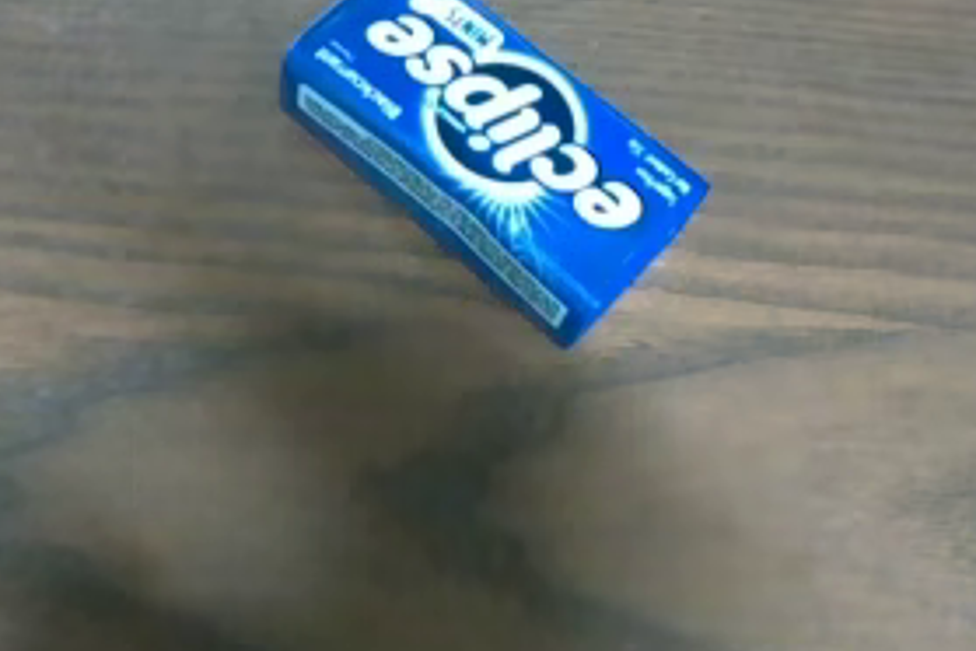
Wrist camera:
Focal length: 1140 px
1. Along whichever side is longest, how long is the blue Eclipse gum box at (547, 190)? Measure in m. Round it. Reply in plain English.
Physically, the blue Eclipse gum box at (547, 190) is about 0.08 metres in length.
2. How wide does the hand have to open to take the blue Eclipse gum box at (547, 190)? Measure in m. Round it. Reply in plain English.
The real width of the blue Eclipse gum box at (547, 190) is roughly 0.04 metres.
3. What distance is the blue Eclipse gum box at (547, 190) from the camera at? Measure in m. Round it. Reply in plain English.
The camera's distance to the blue Eclipse gum box at (547, 190) comes out to 0.21 metres.
